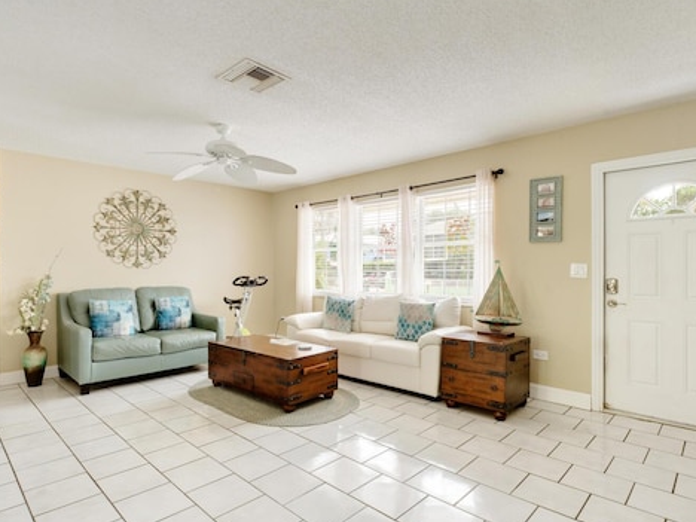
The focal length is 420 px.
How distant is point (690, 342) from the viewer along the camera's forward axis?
3311mm

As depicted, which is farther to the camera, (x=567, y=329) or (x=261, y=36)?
(x=567, y=329)

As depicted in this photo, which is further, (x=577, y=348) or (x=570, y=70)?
(x=577, y=348)

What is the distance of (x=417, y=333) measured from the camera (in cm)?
430

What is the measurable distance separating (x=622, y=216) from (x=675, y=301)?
30.6 inches

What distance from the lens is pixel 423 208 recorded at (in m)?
4.96

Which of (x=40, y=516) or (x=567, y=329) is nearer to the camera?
(x=40, y=516)

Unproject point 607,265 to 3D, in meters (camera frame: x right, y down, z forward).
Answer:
(2.21, 0.05, 3.69)

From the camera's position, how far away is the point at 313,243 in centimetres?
617

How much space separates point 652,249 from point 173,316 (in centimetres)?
490

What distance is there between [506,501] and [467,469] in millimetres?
373

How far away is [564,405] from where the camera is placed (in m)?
3.79

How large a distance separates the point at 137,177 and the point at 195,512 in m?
4.41

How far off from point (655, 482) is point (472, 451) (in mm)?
1005

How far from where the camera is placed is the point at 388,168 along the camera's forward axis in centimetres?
527

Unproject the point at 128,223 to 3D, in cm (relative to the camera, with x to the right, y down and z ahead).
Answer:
(-279, -47, 516)

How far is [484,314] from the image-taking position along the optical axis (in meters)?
3.91

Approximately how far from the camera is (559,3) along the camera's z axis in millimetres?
2106

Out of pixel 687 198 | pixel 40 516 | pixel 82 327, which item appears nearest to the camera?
pixel 40 516

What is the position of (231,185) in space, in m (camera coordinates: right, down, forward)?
(-1.78, -1.14, 6.26)

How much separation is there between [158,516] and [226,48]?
256 centimetres

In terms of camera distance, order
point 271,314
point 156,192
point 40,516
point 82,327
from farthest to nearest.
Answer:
point 271,314 → point 156,192 → point 82,327 → point 40,516

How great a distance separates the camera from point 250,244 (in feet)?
21.5
